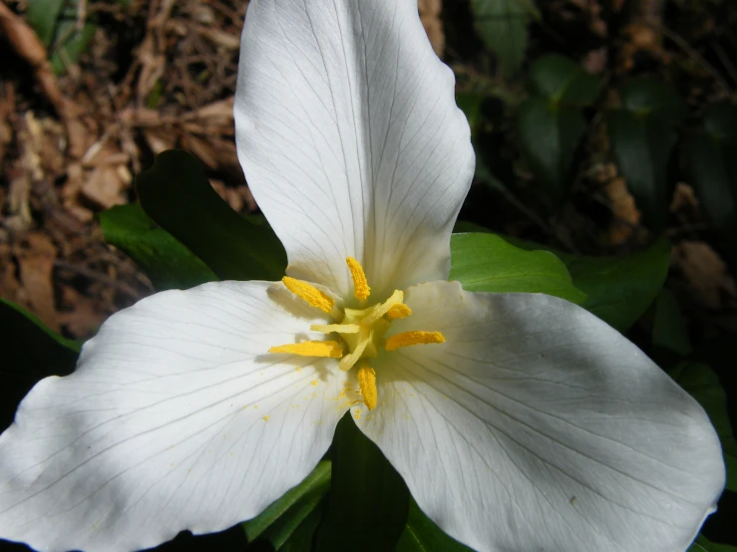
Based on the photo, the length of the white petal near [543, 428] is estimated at 1.8 inches.
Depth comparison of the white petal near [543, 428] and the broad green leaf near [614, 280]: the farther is the broad green leaf.
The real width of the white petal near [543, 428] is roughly 1.2 inches.
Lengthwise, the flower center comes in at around 0.9 inches.
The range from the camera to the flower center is 5.5 inches.
